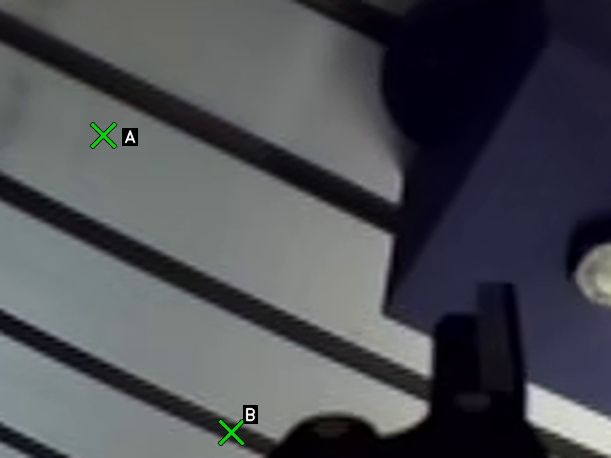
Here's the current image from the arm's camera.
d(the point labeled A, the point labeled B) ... 11.5 cm.
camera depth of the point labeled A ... 29.8 cm.
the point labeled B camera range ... 35.0 cm.
